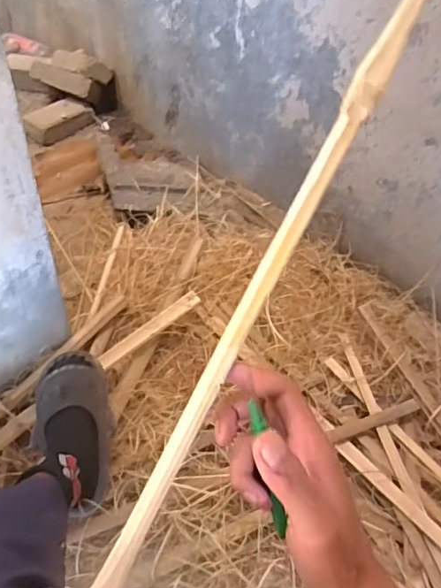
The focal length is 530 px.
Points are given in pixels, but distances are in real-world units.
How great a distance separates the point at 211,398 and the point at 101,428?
0.659 m

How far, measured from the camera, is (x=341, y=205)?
4.176 ft

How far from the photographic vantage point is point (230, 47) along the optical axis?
4.426 ft

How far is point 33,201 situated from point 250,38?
0.725 metres

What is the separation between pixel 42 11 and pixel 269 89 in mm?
1002

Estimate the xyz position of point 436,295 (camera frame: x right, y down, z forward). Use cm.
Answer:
(49.0, 0.8, 122.3)

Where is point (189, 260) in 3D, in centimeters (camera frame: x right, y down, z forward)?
(-7.5, -7.6, 129.3)

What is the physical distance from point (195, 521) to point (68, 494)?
0.777 feet

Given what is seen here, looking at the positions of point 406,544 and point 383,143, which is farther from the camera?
point 383,143

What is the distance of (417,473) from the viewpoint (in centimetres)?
97.6

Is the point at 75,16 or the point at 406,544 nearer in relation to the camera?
the point at 406,544

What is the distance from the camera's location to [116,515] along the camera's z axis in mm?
886

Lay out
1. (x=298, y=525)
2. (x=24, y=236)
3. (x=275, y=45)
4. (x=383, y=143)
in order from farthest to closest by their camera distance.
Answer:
(x=275, y=45), (x=383, y=143), (x=24, y=236), (x=298, y=525)

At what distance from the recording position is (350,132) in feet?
1.227

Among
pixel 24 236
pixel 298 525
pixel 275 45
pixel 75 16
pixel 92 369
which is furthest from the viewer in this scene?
pixel 75 16

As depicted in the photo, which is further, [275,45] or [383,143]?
[275,45]

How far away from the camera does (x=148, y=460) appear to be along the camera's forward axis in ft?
3.077

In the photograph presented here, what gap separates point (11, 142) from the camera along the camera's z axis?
0.768 meters

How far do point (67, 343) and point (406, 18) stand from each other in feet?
2.945

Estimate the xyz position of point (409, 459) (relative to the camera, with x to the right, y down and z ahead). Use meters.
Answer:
(0.358, 0.315, 0.991)

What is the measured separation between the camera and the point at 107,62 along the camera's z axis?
5.615 feet

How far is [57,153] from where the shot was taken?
60.42 inches

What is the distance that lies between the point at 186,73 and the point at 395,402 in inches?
40.68
